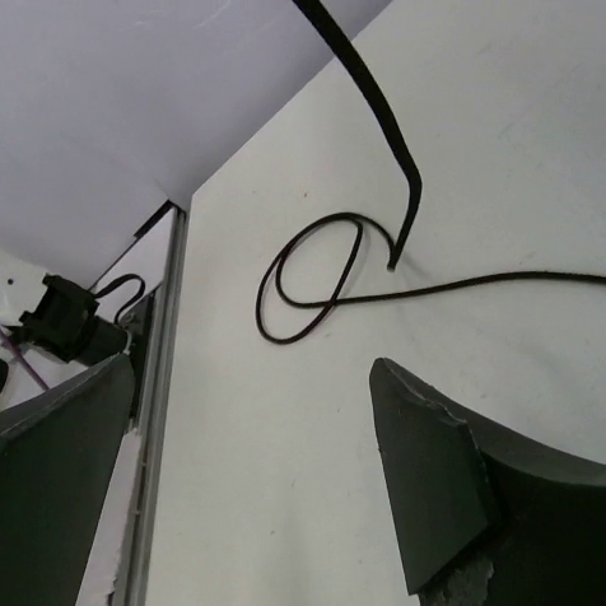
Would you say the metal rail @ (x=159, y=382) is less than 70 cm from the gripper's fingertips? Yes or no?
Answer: yes
